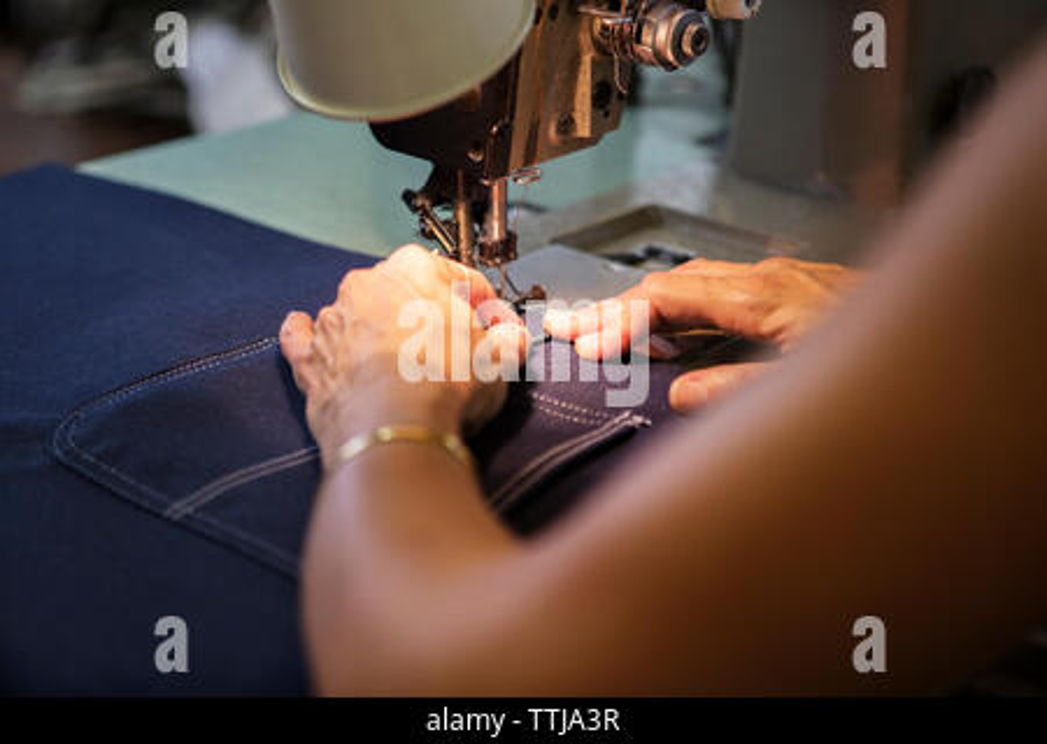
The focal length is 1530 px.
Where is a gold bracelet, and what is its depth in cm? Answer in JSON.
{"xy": [406, 435], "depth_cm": 71.3}
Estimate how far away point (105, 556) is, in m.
0.748
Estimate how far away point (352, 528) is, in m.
0.662
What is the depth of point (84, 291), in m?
1.004
